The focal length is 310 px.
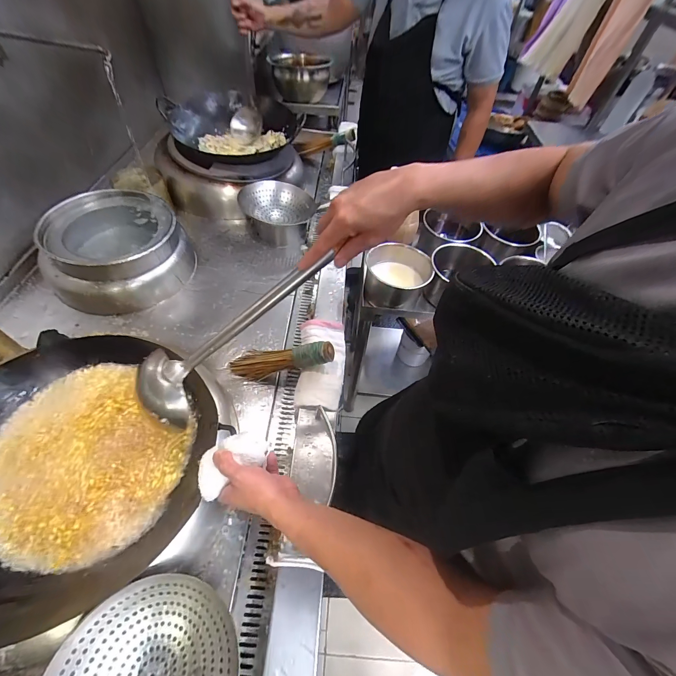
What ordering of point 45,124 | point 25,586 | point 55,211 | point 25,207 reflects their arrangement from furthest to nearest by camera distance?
point 25,207
point 45,124
point 55,211
point 25,586

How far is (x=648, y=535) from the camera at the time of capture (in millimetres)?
153

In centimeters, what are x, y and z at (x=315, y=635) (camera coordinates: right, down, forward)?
(-3.4, 46.2, 48.0)

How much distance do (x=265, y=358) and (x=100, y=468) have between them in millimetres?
363

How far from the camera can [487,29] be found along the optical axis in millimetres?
878

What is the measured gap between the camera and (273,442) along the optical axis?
0.70 metres

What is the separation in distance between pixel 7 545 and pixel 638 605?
73.7 cm

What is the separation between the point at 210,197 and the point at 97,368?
2.452 feet

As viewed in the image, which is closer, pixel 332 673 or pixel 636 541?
pixel 636 541

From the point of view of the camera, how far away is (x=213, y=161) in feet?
3.48

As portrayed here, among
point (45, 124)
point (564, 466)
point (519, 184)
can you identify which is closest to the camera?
point (564, 466)

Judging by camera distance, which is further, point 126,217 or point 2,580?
point 126,217

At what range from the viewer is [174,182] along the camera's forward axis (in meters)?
1.15

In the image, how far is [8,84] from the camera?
85.9 cm

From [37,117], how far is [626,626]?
5.178ft

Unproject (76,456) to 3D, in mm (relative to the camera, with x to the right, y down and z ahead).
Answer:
(-452, 205, 535)

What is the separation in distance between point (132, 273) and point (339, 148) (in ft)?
3.24

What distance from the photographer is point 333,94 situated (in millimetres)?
1639

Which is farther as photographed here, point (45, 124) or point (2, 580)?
point (45, 124)

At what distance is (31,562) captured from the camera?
0.45 meters

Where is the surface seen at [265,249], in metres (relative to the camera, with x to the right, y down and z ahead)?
(-0.246, -0.298, 1.044)

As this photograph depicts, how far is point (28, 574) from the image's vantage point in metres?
0.44

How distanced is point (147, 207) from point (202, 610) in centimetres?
98.4
